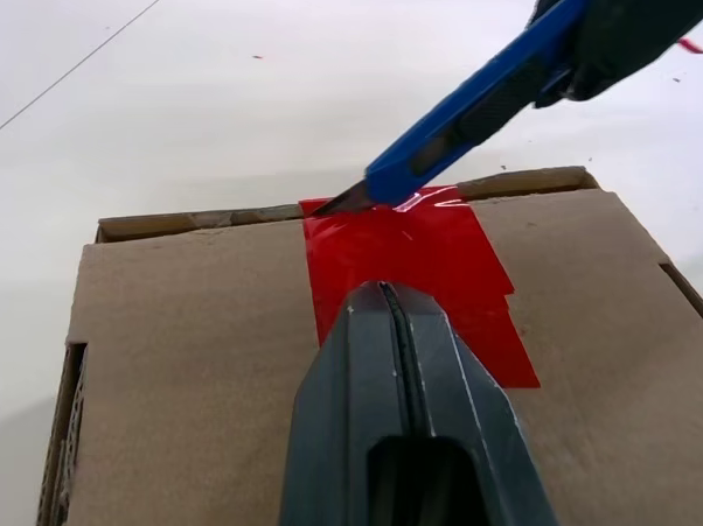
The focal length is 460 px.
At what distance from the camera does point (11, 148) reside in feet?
0.717

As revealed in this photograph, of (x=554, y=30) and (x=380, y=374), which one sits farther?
(x=554, y=30)

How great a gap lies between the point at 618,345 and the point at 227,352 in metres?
0.088

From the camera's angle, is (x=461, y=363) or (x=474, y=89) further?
(x=474, y=89)

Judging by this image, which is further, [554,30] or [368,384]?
[554,30]

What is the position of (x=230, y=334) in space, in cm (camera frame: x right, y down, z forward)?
(-2.6, 1.6, 10.0)

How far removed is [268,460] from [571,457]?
5.8 cm

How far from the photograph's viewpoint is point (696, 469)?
3.47 inches

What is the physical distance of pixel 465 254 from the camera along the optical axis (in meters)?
0.120

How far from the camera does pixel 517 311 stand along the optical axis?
10.9 centimetres

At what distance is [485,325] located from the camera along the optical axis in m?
0.106

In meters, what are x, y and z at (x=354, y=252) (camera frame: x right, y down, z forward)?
(0.001, -0.003, 0.118)

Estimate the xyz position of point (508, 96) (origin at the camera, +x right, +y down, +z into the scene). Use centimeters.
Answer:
(3.9, -4.1, 11.4)

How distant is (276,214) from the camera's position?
0.130 m

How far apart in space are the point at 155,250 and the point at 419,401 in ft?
0.269

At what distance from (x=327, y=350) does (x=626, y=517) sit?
2.51 inches

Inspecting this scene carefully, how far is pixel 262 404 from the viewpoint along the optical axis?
91 millimetres

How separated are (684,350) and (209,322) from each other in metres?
0.110

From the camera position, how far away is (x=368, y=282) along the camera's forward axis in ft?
0.316

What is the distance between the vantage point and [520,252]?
121 millimetres
